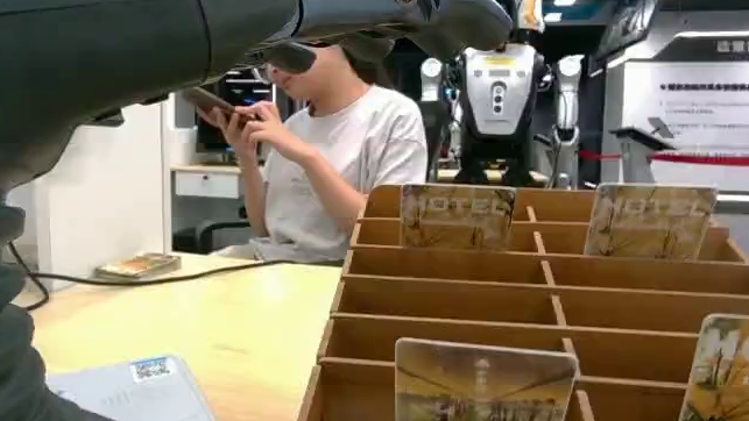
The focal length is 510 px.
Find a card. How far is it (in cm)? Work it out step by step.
Location: (648, 223)
Endpoints: (591, 218), (708, 223)
Apparent size = sqrt((708 - 591)^2 + (223 - 218)^2) = 117 px
Real size: about 5.7 cm
Distance from the camera = focal length * real size / apparent size = 510 * 5.7 / 117 = 24.8 cm
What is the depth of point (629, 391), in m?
0.187
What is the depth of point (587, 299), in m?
0.234
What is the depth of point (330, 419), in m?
0.199
